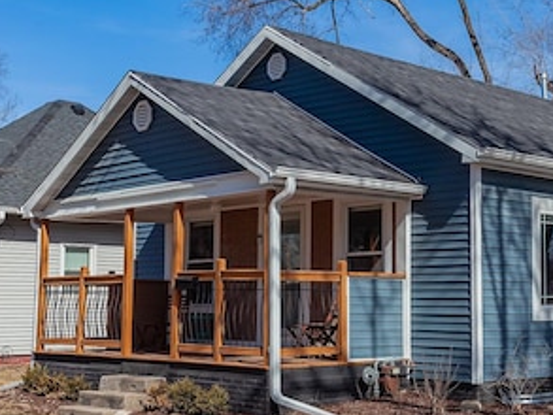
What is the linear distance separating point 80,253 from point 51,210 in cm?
558

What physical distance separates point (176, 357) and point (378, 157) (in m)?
3.68

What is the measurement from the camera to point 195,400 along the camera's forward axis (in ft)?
35.0

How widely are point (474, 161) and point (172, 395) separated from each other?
4425mm

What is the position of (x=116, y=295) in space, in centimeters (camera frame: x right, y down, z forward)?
(-242, 134, 1475)

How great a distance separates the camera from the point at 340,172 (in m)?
11.1

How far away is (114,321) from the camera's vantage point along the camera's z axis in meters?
14.6

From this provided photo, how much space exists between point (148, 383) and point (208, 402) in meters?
1.58

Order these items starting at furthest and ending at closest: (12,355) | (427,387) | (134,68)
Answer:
(12,355)
(134,68)
(427,387)

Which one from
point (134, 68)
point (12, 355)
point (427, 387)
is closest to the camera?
point (427, 387)

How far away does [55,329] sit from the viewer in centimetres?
1609

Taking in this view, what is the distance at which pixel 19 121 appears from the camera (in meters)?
23.4

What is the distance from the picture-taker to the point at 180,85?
42.0ft

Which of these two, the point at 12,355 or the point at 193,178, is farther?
the point at 12,355

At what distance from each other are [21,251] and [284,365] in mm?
9483

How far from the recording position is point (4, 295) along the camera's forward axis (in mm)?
18672

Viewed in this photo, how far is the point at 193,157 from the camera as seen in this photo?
12.2 meters

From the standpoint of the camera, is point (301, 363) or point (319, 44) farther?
point (319, 44)

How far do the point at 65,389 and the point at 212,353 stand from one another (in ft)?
7.64

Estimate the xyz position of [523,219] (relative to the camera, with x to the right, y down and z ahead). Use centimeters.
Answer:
(312, 15, 1187)

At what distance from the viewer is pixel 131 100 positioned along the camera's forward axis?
13109mm

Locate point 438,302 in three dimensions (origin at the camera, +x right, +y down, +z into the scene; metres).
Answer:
(2.01, 1.18, 11.71)
